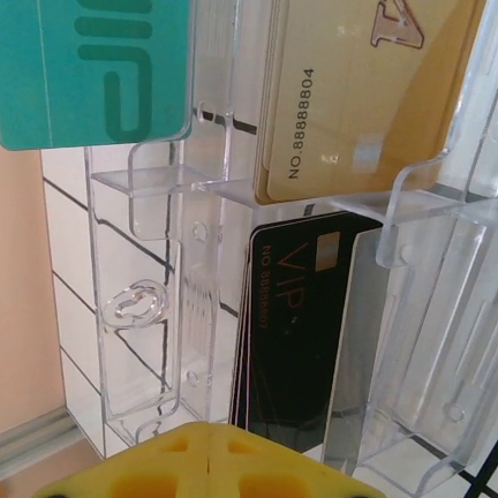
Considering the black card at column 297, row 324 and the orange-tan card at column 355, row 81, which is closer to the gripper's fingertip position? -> The black card
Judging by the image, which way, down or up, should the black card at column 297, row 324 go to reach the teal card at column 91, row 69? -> Up
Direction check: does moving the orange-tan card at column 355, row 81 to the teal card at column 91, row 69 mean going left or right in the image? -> Left
